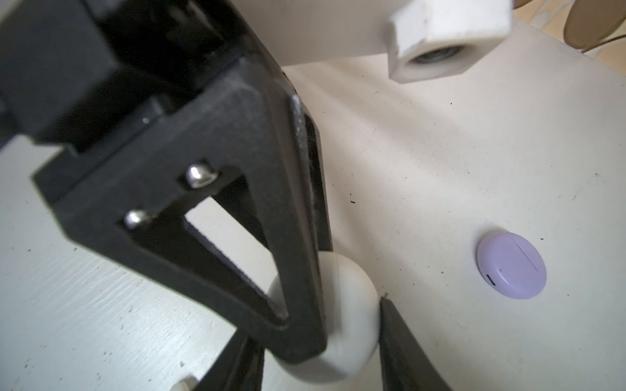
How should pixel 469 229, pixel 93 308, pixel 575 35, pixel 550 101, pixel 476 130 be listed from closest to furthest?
pixel 93 308, pixel 469 229, pixel 476 130, pixel 550 101, pixel 575 35

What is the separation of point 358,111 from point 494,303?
0.682ft

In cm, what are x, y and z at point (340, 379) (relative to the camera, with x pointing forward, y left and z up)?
(8.4, -0.9, -6.7)

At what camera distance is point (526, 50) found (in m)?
0.34

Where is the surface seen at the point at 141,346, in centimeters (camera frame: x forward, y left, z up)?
(14.4, 11.6, -9.6)

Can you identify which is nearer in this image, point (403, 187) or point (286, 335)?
point (286, 335)

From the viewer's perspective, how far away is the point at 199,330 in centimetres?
15.1

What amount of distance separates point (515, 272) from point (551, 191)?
4.87 inches

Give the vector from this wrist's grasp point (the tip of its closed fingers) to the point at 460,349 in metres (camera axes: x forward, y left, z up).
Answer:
(0.068, -0.106, -0.060)

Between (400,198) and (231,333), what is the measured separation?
0.17 meters

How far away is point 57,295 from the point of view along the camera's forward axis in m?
0.15

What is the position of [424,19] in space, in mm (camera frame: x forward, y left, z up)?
(62, -30, 45)

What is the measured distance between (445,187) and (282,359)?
0.688ft

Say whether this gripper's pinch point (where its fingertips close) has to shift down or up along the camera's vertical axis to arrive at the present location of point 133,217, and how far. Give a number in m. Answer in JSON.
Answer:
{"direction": "up", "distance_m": 0.044}

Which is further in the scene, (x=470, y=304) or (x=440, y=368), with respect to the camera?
(x=470, y=304)

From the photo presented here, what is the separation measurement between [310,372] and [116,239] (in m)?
0.08

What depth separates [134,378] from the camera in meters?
0.14

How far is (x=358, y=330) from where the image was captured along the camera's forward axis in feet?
0.27

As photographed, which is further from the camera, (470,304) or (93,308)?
(470,304)

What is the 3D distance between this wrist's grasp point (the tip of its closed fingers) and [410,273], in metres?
0.12

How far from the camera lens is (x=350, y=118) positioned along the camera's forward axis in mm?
242

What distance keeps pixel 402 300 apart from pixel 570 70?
1.418ft

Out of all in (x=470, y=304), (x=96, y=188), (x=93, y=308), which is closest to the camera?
(x=96, y=188)

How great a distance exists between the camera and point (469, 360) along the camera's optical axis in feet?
0.53

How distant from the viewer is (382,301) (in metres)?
0.09

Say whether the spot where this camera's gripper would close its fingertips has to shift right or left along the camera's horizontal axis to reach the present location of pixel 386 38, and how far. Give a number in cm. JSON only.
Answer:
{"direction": "right", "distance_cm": 2.3}

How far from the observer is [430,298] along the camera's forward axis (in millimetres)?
176
